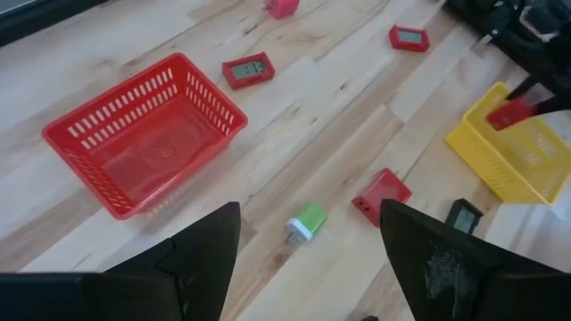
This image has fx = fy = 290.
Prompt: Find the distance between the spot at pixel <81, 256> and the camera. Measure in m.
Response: around 0.276 m

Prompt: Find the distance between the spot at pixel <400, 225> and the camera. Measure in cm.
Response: around 9.1 cm

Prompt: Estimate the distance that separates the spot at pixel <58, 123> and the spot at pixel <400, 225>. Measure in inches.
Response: around 11.8 in

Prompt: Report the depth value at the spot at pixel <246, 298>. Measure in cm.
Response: around 29.6 cm

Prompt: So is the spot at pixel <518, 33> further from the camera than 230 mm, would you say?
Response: yes

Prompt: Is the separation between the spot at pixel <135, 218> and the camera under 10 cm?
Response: no

